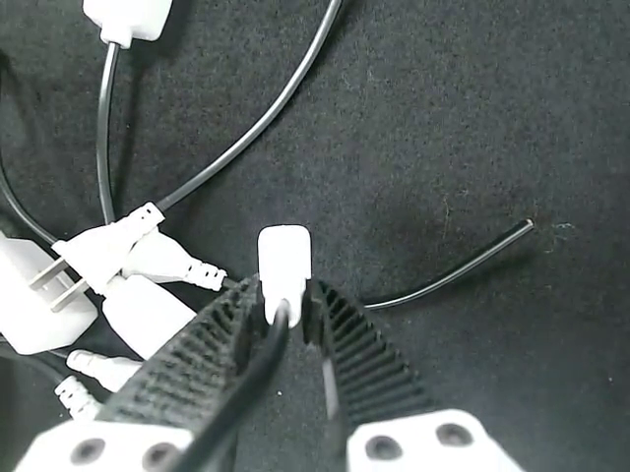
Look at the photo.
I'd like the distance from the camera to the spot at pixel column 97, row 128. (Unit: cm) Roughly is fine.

19

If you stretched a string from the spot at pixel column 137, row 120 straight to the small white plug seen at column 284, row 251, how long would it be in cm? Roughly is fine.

11

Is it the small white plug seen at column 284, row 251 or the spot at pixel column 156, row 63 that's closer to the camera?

small white plug seen at column 284, row 251

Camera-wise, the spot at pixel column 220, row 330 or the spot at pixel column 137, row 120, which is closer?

spot at pixel column 220, row 330

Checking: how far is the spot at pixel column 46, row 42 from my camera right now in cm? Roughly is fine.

20

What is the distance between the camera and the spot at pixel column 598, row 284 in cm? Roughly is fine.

17

